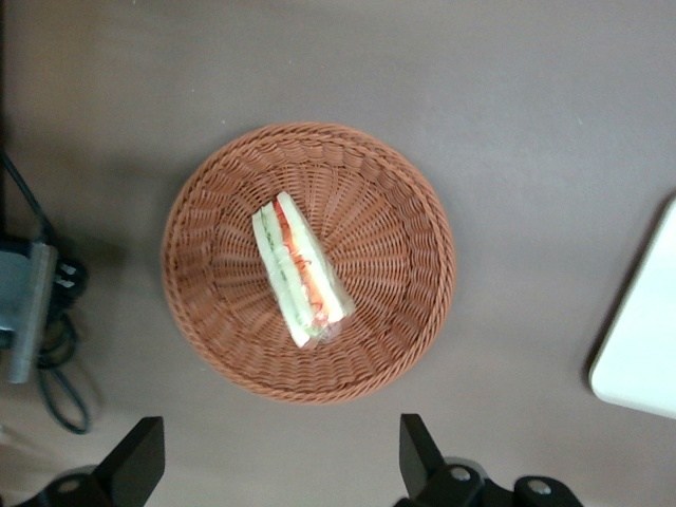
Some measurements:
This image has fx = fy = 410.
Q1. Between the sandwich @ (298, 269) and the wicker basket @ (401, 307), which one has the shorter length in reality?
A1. the sandwich

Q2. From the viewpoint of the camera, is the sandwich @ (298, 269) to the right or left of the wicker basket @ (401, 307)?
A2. left

